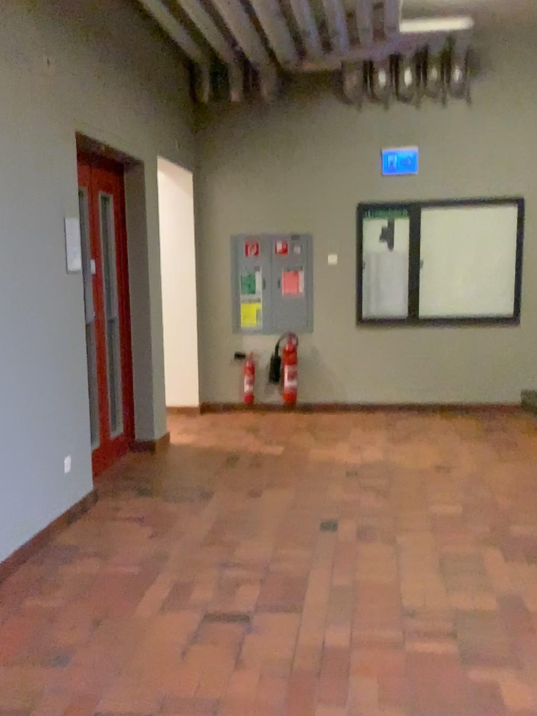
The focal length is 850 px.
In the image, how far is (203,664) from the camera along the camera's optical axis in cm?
308

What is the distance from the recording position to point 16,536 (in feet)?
13.4

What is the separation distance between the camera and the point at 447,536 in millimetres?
4595

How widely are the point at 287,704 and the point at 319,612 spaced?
794 millimetres

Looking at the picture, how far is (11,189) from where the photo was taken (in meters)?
4.00

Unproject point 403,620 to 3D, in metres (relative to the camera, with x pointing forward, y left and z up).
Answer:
(3.47, -0.56, -1.09)

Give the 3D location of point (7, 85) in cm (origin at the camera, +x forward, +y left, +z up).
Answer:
(398, 120, 125)

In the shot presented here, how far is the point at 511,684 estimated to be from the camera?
2.91 m

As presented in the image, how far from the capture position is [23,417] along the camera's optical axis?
13.7 ft

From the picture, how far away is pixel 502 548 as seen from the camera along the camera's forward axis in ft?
14.4

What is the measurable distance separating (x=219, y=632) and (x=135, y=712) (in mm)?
671

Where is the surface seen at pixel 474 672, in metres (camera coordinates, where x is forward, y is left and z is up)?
(3.00, -0.74, -1.13)

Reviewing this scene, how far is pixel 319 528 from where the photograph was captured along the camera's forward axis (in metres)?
4.75

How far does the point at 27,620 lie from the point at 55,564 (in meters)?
0.67

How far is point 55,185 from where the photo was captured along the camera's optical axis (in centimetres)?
460
